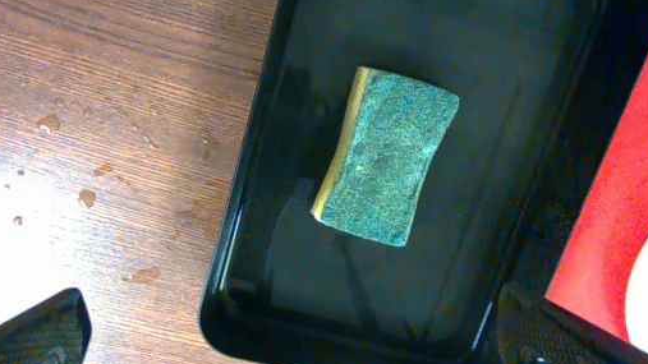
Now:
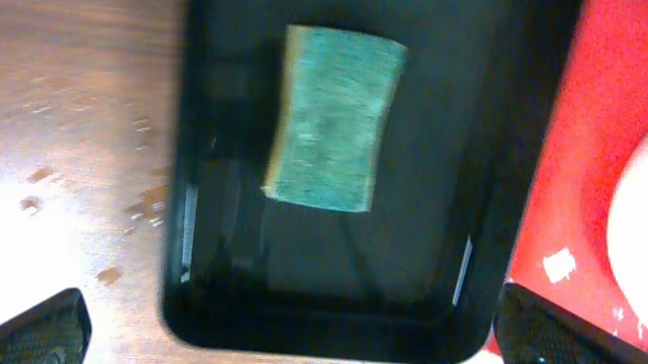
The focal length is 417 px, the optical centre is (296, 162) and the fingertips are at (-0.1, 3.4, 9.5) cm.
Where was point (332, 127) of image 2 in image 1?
[386, 164]
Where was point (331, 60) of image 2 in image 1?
[394, 103]
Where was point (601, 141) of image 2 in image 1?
[629, 212]
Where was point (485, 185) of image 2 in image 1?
[518, 237]
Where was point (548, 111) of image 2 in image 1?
[594, 173]
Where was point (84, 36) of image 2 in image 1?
[170, 49]
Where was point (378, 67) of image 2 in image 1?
[436, 114]
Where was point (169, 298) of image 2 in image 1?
[206, 302]
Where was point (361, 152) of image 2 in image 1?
[408, 191]
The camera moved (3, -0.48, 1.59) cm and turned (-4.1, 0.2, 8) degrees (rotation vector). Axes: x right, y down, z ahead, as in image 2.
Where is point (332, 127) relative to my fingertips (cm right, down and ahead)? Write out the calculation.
Same point in image 1: (386, 164)
Lens distortion: small
Without the rotation = (386, 164) rotated by (4.1, -0.2, -8) degrees = (382, 122)
Disparity in x = 382 − 332 = 50 px
Pixels from centre = 382 − 296 = 86 px
Depth = (focal length × move right − pixels from centre × move ahead) ÷ disparity = (417 × 3 − 86 × 1.59) ÷ 50 = (1251 − 136.74) ÷ 50 = 1114.26 ÷ 50 = 22.3 cm
Right of the camera = (x − centre x) × depth ÷ focal length = (332 − 296) × 22.3 ÷ 417 = 1.9 cm
Down from the camera = (y − centre y) × depth ÷ focal length = (127 − 162) × 22.3 ÷ 417 = -1.9 cm
Offset = (right, down, depth) − fingertips = (1.9, -1.9, 22.3) − (-0.1, 3.4, 9.5) = (2.0, -5.3, 12.8) cm
If I closed now, would that point be between the fingertips? no
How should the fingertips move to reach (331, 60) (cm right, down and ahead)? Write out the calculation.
Same point in image 1: (394, 103)
Lens distortion: small
Without the rotation = (394, 103) rotated by (4.1, -0.2, -8) degrees = (382, 59)
Disparity in x = 382 − 331 = 51 px
Pixels from centre = 382 − 296 = 86 px
Depth = (focal length × move right − pixels from centre × move ahead) ÷ disparity = (417 × 3 − 86 × 1.59) ÷ 51 = (1251 − 136.74) ÷ 51 = 1114.26 ÷ 51 = 21.8 cm
Right of the camera = (x − centre x) × depth ÷ focal length = (331 − 296) × 21.8 ÷ 417 = 1.8 cm
Down from the camera = (y − centre y) × depth ÷ focal length = (60 − 162) × 21.8 ÷ 417 = -5.3 cm
Offset = (right, down, depth) − fingertips = (1.8, -5.3, 21.8) − (-0.1, 3.4, 9.5) = (1.9, -8.7, 12.3) cm
If I closed now, would that point be between the fingertips? no
